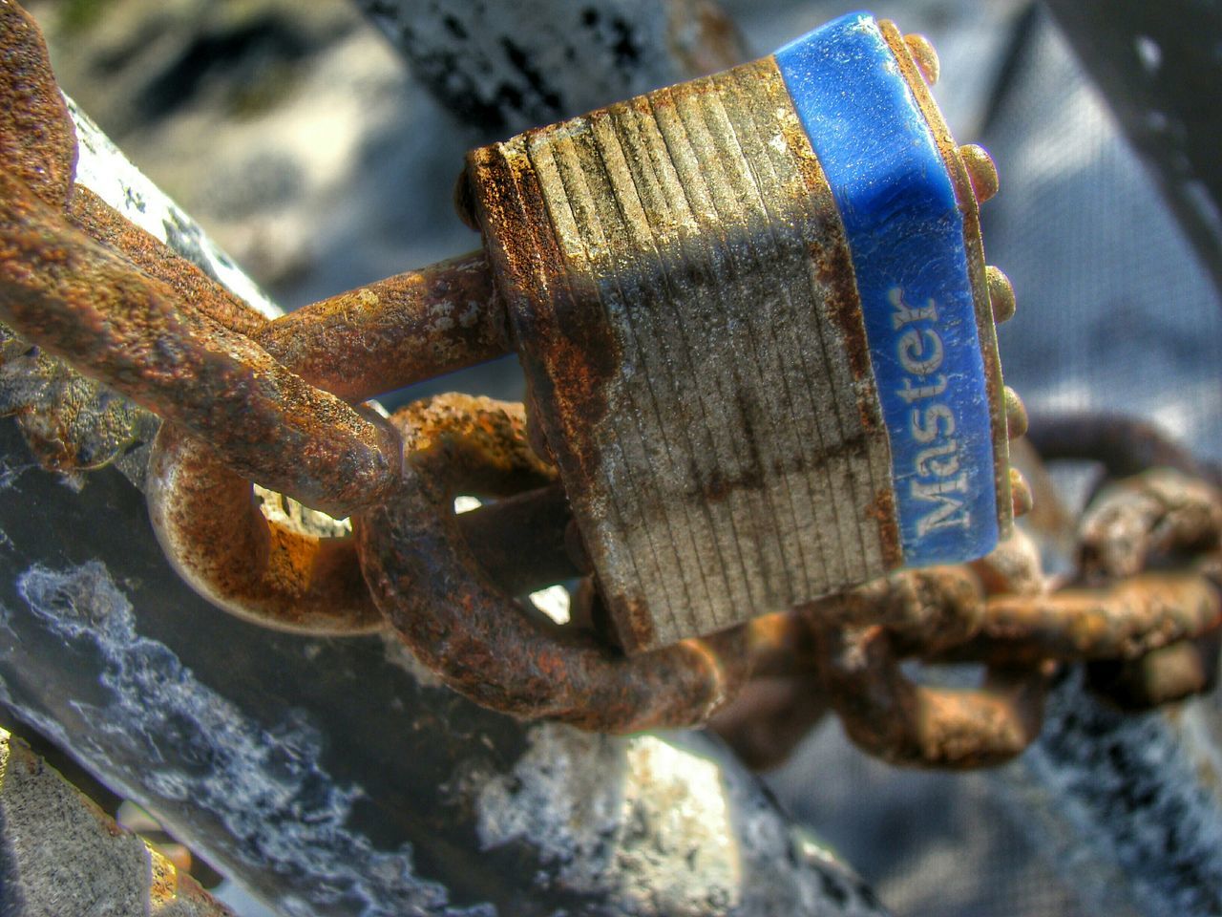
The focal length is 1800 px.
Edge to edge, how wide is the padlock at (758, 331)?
43 millimetres
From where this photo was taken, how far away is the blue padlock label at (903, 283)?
141 millimetres
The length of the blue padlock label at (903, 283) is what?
44 millimetres
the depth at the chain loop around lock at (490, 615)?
151 millimetres
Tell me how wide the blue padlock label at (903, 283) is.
9 millimetres
